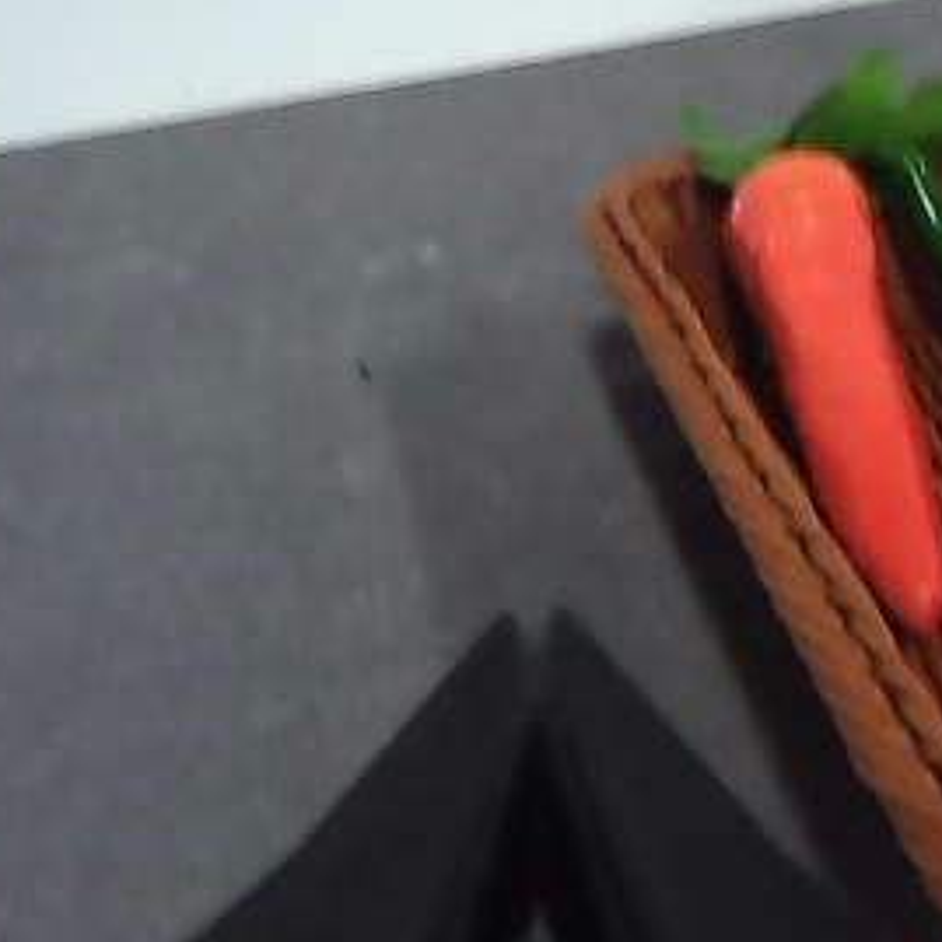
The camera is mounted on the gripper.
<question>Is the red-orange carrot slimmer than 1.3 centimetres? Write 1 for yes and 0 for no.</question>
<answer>0</answer>
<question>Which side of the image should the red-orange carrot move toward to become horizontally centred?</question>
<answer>Left.</answer>
